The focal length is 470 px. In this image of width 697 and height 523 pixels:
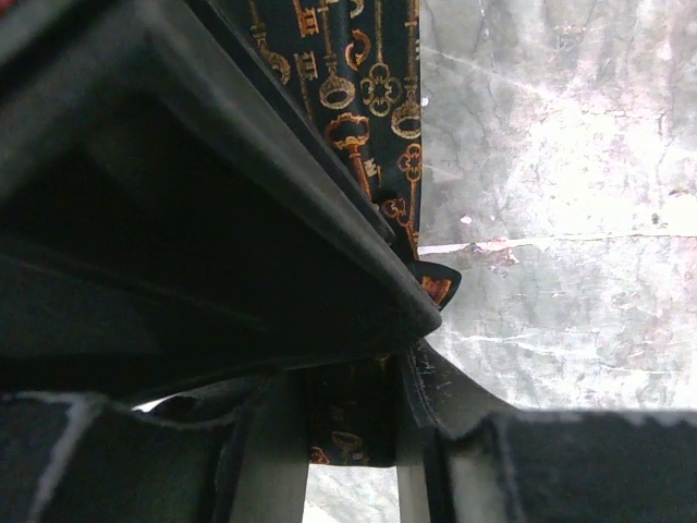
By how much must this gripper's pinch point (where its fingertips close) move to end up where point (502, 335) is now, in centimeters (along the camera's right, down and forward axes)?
(4.9, 0.6, 0.5)

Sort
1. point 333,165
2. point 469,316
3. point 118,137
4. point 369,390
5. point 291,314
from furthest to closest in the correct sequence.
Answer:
point 469,316 → point 369,390 → point 333,165 → point 291,314 → point 118,137

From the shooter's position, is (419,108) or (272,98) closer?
(272,98)

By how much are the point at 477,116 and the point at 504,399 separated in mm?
98

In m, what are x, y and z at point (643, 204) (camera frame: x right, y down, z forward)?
(0.088, -0.017, 0.134)

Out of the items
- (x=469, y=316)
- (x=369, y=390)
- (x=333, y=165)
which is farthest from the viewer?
(x=469, y=316)

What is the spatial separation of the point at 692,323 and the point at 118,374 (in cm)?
16.6

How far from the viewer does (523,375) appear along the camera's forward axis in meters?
0.16

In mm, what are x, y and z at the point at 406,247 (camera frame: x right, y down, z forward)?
(16, -4, 127)

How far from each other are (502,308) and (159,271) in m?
0.12

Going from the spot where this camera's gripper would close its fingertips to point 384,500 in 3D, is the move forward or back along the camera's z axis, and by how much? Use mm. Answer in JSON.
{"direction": "forward", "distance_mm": 36}

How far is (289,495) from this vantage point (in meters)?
0.09

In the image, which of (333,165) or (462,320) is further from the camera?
(462,320)

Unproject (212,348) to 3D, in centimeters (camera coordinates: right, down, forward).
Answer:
(-2.1, 1.3, 7.4)

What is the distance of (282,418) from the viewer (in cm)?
8.6

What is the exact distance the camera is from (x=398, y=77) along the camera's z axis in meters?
0.12

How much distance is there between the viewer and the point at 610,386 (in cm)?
15.9

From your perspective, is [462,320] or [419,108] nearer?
[419,108]

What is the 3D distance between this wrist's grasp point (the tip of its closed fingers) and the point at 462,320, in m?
0.04

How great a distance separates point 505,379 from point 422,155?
0.09 meters

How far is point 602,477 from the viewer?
30 mm

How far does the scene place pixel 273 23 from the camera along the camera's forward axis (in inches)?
4.39

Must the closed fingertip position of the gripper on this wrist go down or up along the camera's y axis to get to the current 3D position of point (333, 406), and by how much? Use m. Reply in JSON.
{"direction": "down", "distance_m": 0.019}

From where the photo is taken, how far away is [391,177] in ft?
0.42

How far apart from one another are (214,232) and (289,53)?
2.84 inches

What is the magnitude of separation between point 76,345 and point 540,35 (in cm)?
12.5

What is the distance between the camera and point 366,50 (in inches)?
4.52
